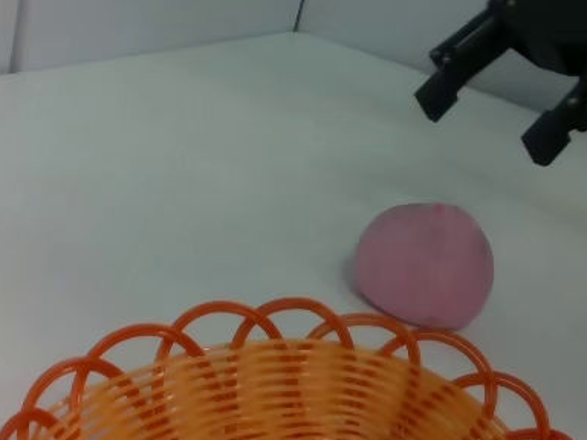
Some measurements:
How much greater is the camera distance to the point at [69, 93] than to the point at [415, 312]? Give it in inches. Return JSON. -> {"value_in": 7}
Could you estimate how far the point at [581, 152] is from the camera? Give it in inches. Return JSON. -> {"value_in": 29}
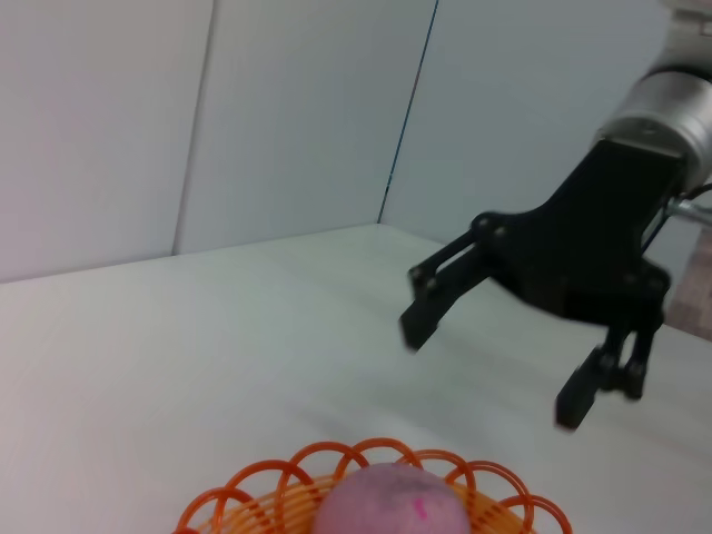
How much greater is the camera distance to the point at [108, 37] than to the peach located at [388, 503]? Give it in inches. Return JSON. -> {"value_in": 8}
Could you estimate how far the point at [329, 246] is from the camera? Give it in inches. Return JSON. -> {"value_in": 29}
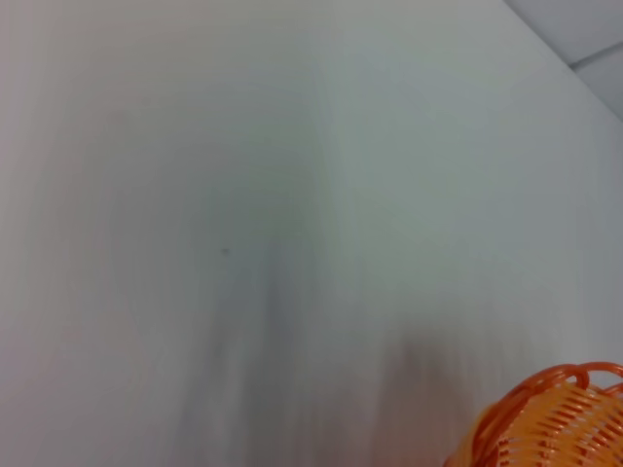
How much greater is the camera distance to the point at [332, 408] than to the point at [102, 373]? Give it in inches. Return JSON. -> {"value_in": 2}
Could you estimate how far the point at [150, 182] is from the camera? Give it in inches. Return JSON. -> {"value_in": 7}
